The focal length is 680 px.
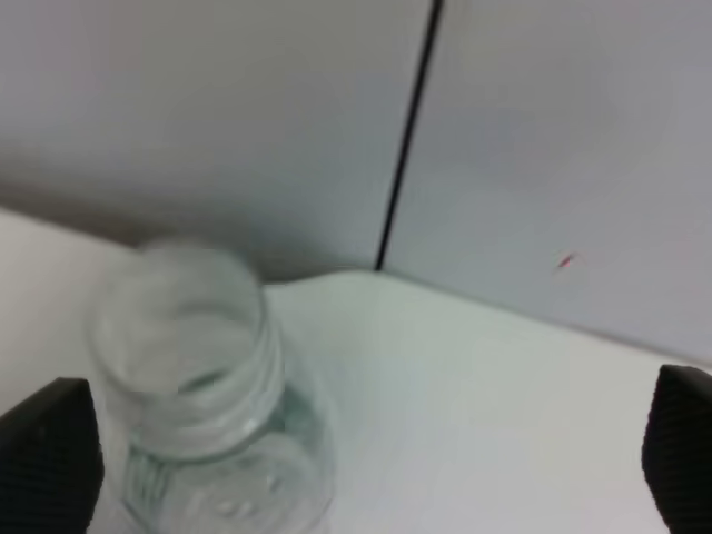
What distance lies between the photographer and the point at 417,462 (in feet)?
0.836

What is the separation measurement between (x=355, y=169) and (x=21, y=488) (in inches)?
7.87

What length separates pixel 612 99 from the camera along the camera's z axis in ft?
0.699

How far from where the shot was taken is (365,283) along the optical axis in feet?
1.004

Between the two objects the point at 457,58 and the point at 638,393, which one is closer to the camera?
the point at 457,58

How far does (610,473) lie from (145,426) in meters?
0.179

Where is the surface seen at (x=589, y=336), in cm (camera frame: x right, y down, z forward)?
(10.2, 3.1, 30.1)

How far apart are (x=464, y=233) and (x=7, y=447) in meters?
0.218

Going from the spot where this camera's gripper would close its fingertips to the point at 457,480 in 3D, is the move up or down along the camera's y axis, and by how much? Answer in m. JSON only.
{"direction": "down", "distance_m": 0.050}

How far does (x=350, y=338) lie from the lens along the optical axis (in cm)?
28.2

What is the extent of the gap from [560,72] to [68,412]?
0.170 meters

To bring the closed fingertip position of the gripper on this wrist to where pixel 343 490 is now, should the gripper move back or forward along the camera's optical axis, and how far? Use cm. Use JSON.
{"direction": "forward", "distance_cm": 12.6}

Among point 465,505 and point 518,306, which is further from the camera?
point 518,306

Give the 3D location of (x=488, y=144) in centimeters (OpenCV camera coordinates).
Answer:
(4.6, -4.4, 24.1)

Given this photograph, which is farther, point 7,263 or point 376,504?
point 7,263

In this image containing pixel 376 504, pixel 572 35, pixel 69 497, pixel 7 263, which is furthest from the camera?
pixel 7 263

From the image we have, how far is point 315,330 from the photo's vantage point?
284 millimetres

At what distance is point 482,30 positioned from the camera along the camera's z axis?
0.208 m

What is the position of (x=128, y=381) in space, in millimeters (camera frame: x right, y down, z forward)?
(-89, 44, 264)

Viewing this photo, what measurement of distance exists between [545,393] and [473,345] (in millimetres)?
35

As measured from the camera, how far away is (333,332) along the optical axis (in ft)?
0.929

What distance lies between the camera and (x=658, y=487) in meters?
0.117

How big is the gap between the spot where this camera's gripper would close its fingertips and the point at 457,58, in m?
0.139

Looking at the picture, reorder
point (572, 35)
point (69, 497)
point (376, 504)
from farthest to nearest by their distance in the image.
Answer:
point (376, 504) → point (572, 35) → point (69, 497)

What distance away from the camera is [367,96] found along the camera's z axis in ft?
0.790

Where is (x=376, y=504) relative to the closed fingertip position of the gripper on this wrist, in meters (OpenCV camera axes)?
(0.004, 0.055, 0.125)

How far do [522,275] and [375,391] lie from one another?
3.27 inches
